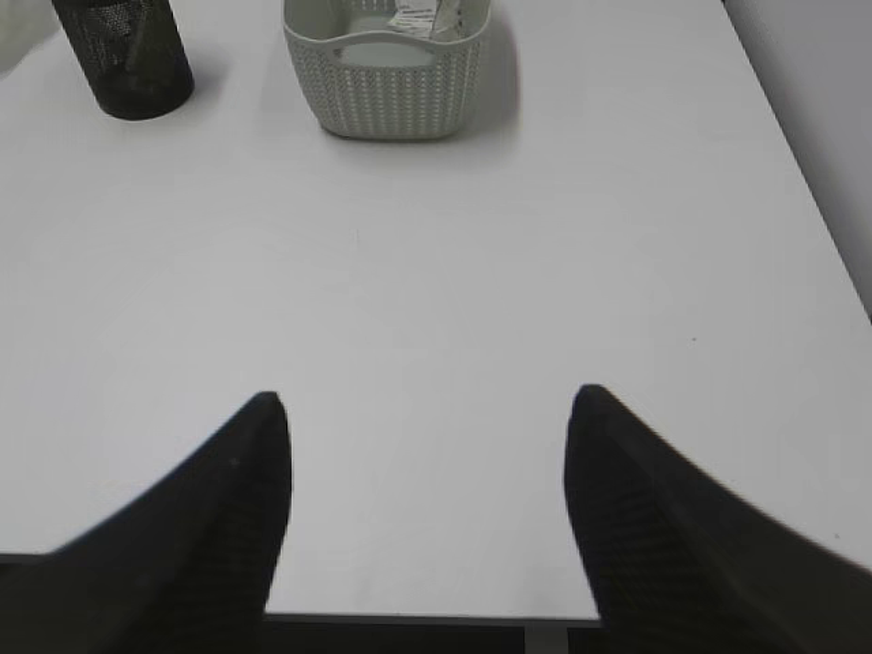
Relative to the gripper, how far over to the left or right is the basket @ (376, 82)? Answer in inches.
left 1.2 inches
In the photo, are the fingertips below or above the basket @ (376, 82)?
below
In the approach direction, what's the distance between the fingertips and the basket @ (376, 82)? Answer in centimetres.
38.5 centimetres
